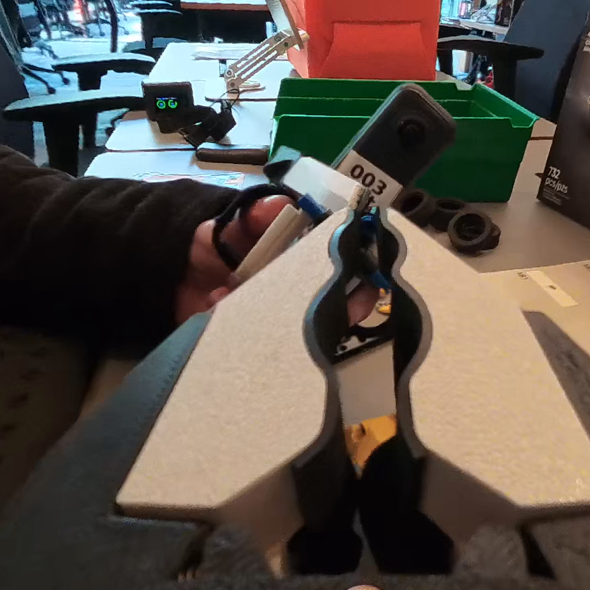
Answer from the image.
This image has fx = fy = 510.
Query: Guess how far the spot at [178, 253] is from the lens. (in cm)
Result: ~31.7cm
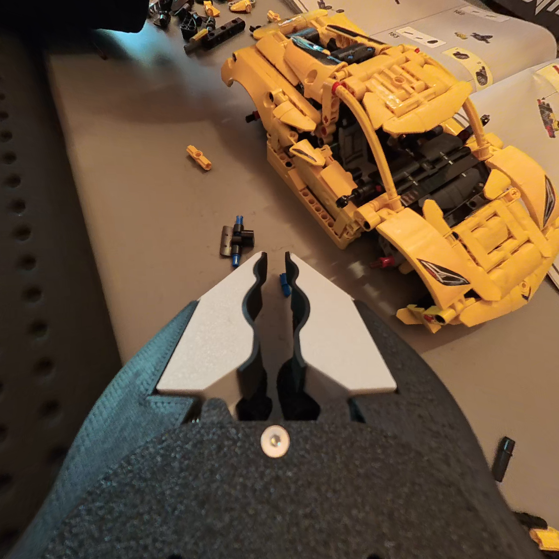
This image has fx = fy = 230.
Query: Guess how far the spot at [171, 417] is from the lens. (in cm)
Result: ~5.8cm
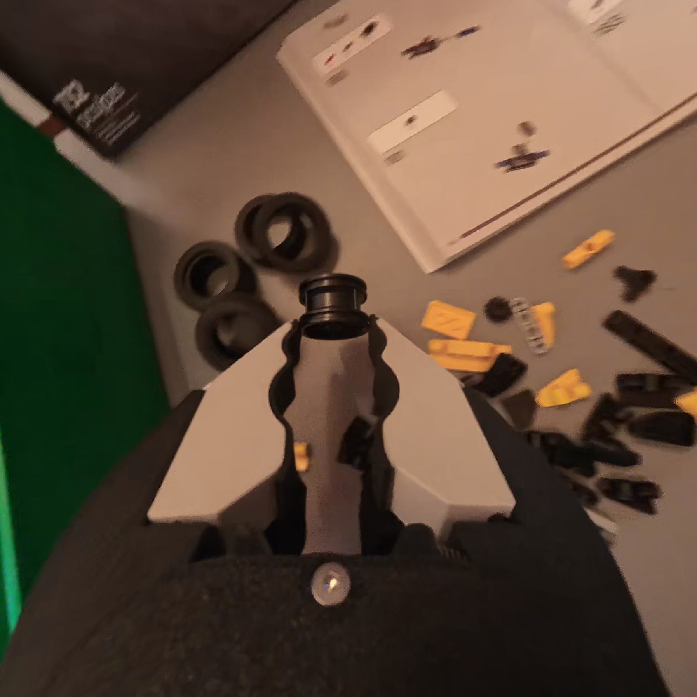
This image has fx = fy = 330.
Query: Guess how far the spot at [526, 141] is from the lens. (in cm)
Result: ~18.9cm
